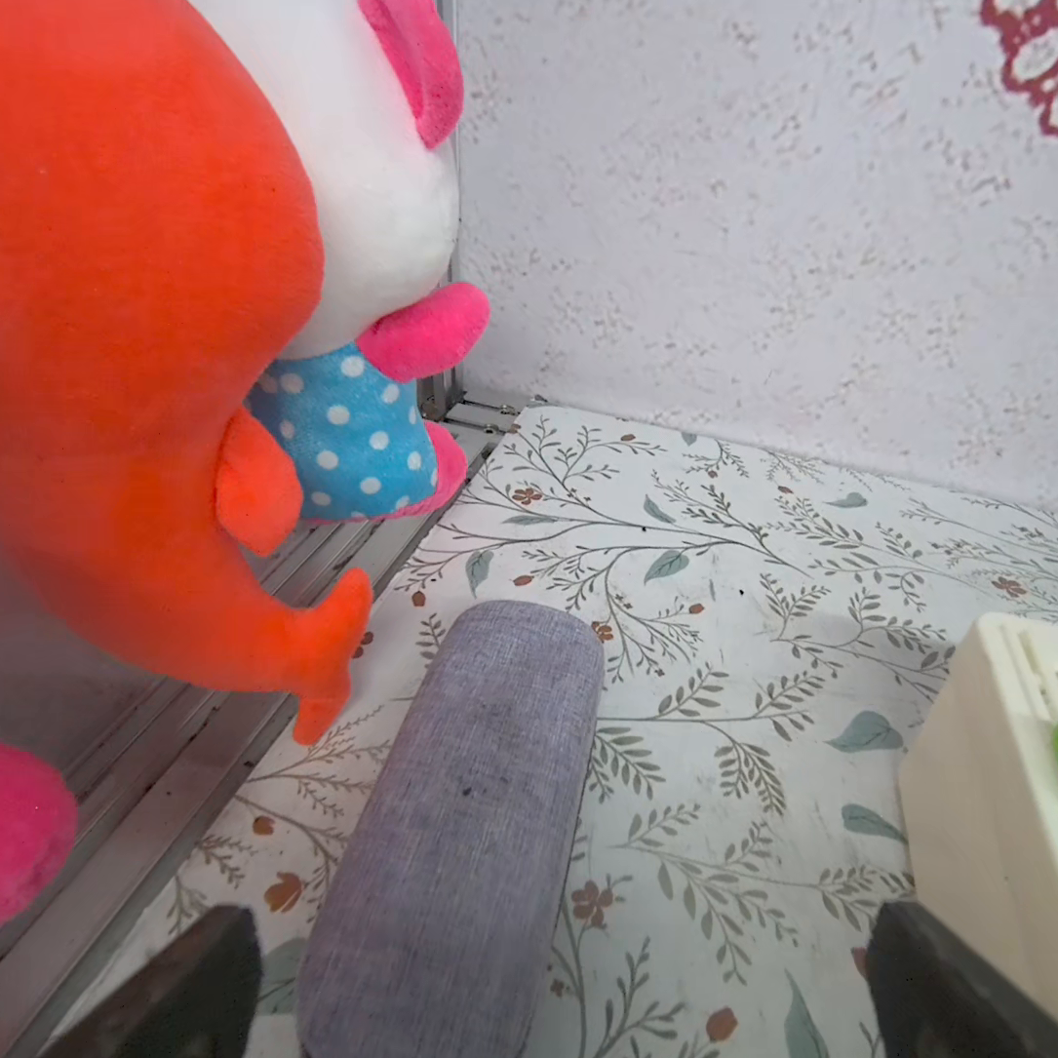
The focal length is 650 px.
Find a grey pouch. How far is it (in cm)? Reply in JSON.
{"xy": [451, 848], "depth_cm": 18.0}
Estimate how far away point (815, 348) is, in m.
0.418
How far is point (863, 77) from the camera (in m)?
0.334
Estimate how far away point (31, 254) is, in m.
0.126
